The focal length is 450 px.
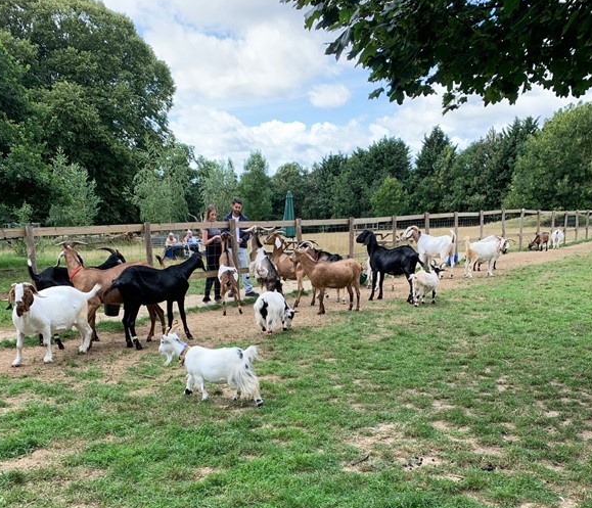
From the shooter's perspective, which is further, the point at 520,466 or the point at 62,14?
the point at 62,14

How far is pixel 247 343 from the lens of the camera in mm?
6876

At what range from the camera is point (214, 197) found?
3829cm

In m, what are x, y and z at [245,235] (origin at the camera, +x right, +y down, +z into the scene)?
(-1.22, -0.45, 10.93)

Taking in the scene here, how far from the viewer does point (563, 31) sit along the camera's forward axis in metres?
3.32

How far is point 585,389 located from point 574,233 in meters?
31.0

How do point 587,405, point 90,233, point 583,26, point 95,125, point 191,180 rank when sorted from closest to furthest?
point 583,26, point 587,405, point 90,233, point 95,125, point 191,180

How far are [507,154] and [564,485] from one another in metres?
53.0

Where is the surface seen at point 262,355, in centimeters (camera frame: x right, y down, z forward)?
(-48, 144, 637)

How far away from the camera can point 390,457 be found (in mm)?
3424

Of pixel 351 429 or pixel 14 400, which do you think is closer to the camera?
pixel 351 429

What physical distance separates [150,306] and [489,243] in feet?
34.6

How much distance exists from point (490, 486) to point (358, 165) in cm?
5673

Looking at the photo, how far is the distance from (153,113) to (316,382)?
3465 centimetres

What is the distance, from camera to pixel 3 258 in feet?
48.8

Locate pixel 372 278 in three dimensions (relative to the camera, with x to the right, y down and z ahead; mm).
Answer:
(1917, 613, 11200)

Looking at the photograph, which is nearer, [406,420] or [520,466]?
[520,466]

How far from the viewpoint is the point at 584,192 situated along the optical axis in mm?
40598

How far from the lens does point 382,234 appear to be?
15.3m

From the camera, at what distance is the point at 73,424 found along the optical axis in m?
4.10

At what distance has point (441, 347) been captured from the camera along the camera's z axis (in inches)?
258

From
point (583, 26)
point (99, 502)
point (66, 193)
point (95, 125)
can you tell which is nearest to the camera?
point (99, 502)

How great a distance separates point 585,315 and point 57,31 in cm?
3433
